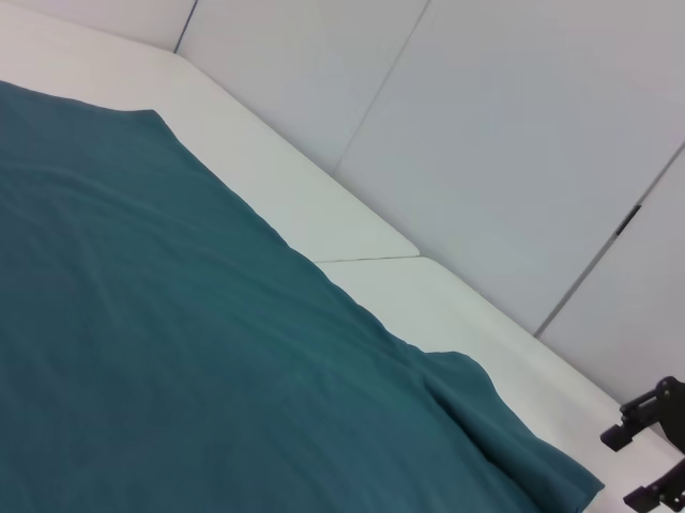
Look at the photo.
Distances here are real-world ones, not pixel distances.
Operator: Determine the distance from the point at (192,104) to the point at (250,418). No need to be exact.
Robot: About 0.63 m.
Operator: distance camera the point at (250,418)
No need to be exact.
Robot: About 0.41 m.
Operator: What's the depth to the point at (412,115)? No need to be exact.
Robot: About 0.90 m.
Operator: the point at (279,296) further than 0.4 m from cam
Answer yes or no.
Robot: Yes.
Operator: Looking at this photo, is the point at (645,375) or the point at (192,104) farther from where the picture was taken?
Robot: The point at (192,104).
